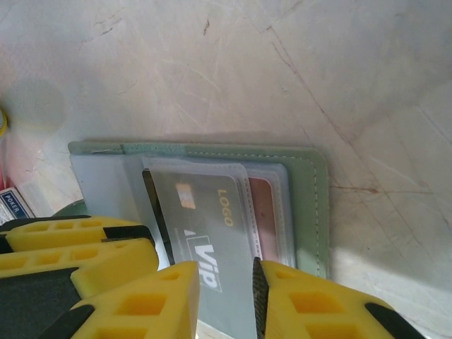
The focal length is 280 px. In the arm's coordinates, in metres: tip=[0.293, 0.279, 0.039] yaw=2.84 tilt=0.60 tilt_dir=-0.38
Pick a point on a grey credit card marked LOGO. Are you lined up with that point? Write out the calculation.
Grey credit card marked LOGO: at (200, 246)
Spot straight below the gripper: (250, 249)
Gap right in the image ~ -0.026 m
Gap up in the image ~ -0.011 m
Image right, in the arm's axes = (cos(yaw), sin(yaw)) = (cos(2.84), sin(2.84)) = (-0.955, 0.297)
Image up, in the arm's axes = (-sin(yaw), cos(yaw)) = (-0.297, -0.955)
Move = gap right * image right + gap up * image up = -0.026 * (-0.955, 0.297) + (-0.011) * (-0.297, -0.955) = (0.028, 0.003) m
Target = tip + move = (0.293, 0.279) + (0.028, 0.003) = (0.321, 0.282) m
Distance to move = sqrt(0.028**2 + 0.003**2) = 0.028 m
Lined up (within 0.02 m)? 0.028 >= 0.02, so no
